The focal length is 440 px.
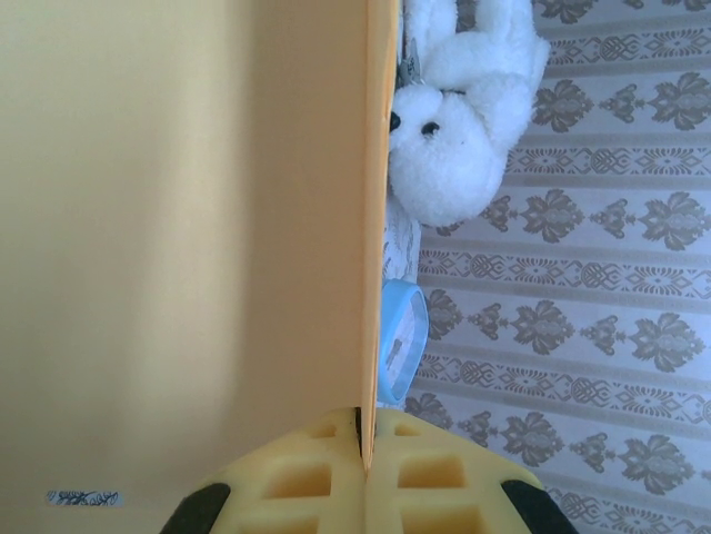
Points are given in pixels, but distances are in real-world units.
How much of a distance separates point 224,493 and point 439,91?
366 millimetres

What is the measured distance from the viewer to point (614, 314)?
0.518 meters

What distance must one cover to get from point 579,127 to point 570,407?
34.9cm

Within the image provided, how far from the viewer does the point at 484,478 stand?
0.206 feet

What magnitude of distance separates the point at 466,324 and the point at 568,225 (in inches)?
7.07

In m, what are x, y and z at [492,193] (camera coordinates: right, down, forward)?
(0.113, -0.062, 0.367)

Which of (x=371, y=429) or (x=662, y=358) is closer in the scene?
(x=371, y=429)

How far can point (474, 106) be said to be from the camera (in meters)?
0.344

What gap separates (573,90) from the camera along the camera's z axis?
1.792 feet

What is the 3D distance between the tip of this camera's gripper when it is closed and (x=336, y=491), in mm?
34

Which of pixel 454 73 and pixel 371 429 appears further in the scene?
pixel 454 73

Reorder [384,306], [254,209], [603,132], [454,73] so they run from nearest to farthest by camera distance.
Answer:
[254,209], [384,306], [454,73], [603,132]

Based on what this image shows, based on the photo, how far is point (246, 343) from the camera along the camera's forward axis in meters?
0.142

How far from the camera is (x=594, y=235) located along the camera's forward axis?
0.530m

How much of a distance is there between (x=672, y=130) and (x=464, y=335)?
0.348m

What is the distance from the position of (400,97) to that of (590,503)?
515 millimetres

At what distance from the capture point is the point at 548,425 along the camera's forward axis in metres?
0.537

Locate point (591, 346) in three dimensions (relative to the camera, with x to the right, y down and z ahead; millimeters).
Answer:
(284, 97, 525)

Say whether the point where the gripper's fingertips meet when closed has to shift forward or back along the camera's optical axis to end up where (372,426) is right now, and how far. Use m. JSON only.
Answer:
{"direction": "back", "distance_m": 0.021}

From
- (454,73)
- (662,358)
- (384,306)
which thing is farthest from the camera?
(662,358)

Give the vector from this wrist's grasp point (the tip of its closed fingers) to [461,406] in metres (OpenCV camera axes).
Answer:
(0.135, 0.150, 0.482)

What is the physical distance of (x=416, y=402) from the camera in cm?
59.6

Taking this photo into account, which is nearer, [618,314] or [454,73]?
[454,73]

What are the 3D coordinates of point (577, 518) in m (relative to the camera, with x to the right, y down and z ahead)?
(0.265, 0.306, 0.521)

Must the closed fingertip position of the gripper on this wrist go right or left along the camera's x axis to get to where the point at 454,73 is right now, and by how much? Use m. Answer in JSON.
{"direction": "right", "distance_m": 0.083}

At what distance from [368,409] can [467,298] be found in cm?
52.8

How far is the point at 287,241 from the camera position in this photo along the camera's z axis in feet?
0.455
